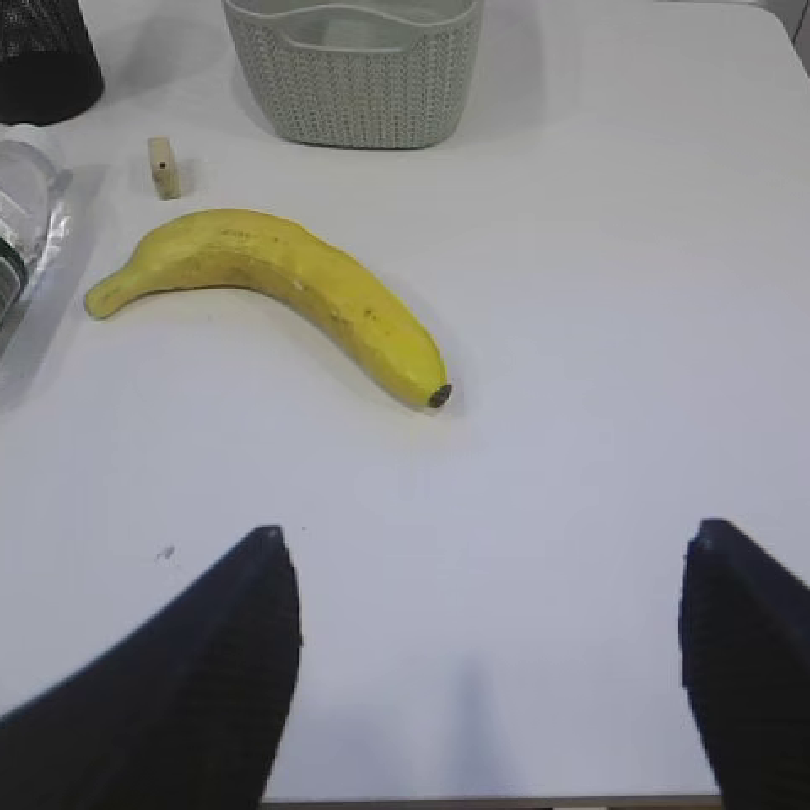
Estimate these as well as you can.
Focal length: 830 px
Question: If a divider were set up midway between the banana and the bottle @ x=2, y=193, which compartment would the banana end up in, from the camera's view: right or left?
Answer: right

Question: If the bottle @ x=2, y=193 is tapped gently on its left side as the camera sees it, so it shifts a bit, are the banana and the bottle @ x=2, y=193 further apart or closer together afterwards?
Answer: closer together

